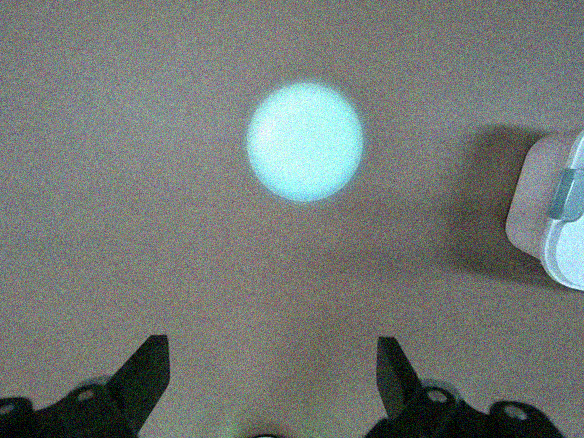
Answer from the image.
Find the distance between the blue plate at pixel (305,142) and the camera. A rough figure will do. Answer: I'd say 23 in.
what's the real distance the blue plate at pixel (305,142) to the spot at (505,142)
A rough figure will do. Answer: Straight line: 13 in.
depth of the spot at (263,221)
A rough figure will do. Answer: About 24 in from the camera.
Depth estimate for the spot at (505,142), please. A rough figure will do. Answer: Estimated at 23 in.
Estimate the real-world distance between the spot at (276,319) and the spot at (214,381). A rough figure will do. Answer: 7 in
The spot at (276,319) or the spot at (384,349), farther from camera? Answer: The spot at (276,319) is deeper.
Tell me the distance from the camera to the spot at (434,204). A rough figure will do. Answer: That's 24 in.
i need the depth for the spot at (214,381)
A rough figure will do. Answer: It's roughly 26 in from the lens.
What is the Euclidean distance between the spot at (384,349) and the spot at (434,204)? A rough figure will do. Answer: Best guess: 20 in.
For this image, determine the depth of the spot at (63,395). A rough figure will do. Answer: It's about 27 in away.
